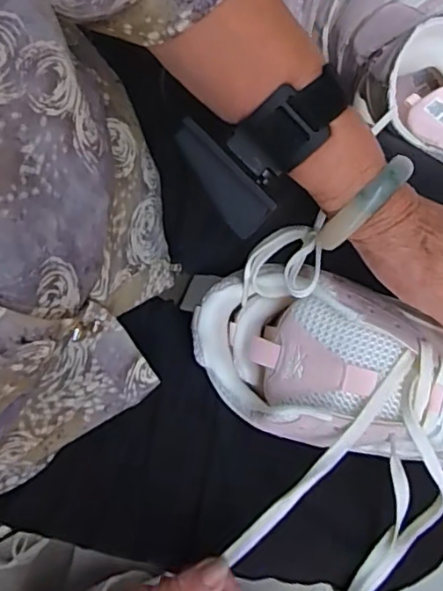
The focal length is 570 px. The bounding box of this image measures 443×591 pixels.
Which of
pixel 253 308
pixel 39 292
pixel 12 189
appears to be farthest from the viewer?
pixel 253 308

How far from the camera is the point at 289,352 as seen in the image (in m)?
0.363

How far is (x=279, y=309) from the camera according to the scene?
0.399 m

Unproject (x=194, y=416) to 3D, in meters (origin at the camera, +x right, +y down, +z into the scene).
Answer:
(-0.016, 0.078, 0.405)

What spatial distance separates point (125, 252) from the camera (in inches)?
13.39

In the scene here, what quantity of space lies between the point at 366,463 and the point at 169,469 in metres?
0.133

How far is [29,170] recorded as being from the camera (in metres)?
0.233

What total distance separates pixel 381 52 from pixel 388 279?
258mm

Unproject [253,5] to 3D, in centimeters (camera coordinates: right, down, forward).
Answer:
(1.4, -13.7, 25.0)

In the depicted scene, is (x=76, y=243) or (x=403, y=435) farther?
(x=403, y=435)

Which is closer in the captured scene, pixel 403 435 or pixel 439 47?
pixel 403 435

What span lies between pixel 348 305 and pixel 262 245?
0.226ft

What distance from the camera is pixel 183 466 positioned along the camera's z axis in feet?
1.353

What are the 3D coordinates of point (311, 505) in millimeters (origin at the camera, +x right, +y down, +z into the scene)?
(57, 126, 371)

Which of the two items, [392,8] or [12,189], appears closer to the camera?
[12,189]

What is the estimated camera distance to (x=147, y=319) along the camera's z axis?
42.9 cm

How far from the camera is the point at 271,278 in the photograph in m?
0.392

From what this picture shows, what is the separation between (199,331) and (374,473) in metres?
0.143

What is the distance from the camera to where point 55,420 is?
1.116ft

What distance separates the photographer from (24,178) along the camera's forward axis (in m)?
0.230

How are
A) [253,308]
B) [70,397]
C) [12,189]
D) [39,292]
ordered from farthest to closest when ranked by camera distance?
[253,308]
[70,397]
[39,292]
[12,189]

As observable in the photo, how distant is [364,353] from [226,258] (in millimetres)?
115

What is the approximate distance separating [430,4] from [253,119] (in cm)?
27.2
